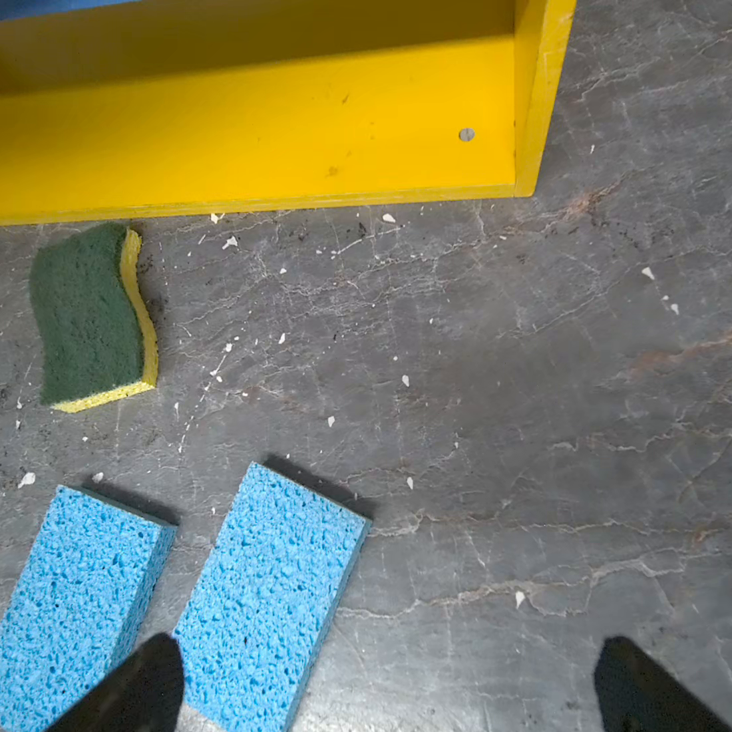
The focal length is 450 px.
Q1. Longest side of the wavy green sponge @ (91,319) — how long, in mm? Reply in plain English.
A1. About 112 mm.

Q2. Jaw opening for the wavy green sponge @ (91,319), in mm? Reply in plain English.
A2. It measures about 73 mm.

